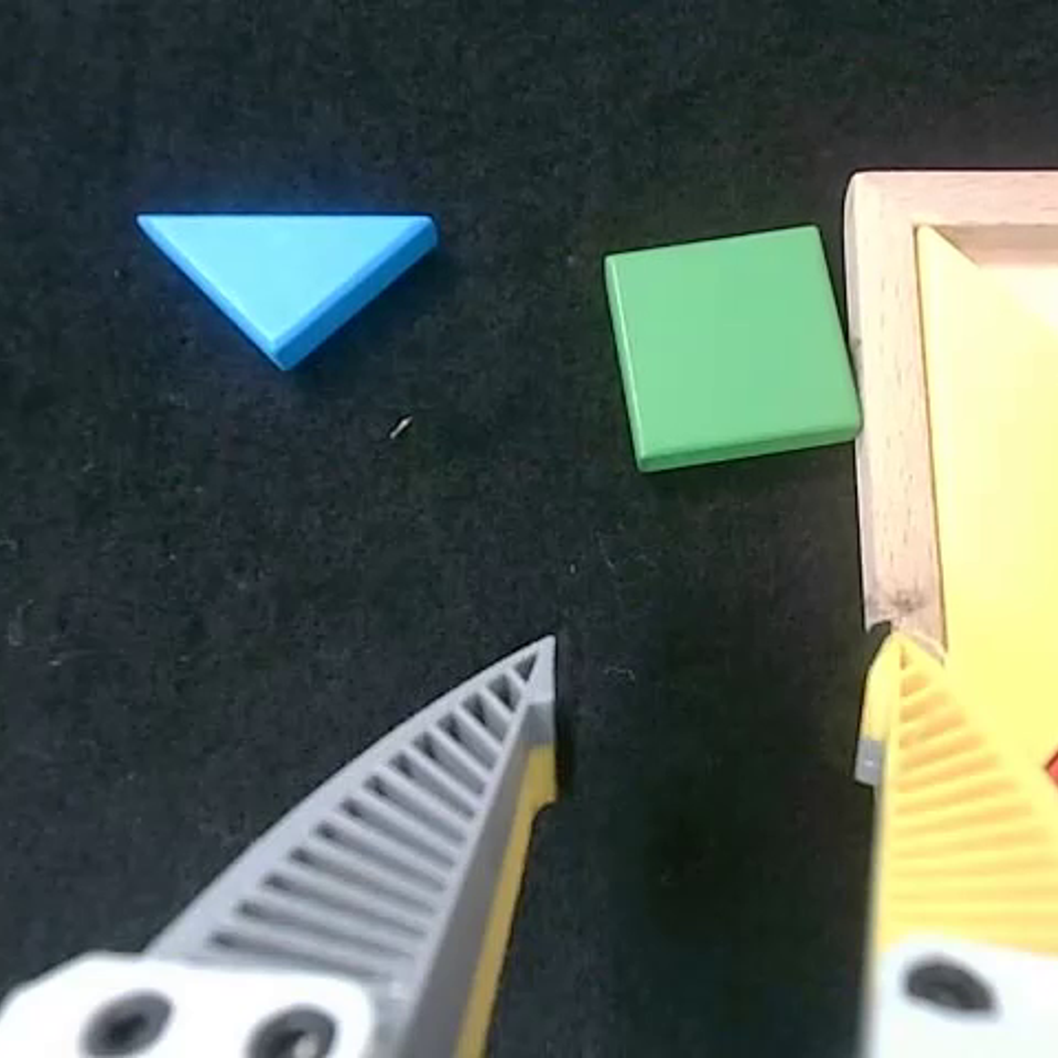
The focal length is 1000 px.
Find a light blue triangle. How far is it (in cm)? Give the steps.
Pixel: (294, 274)
Edges: (287, 214), (287, 369)
Span in pixels = 369 - 214 = 155 px
Physical span ~ 2.5 cm
Distance from the camera = focal length * physical span / span in pixels = 1000 * 2.5 / 155 = 16.1 cm
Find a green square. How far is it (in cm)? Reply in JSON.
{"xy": [732, 344], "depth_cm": 15.5}
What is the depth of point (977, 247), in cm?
16.7
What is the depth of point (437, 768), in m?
0.10
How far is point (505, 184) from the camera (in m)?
0.17
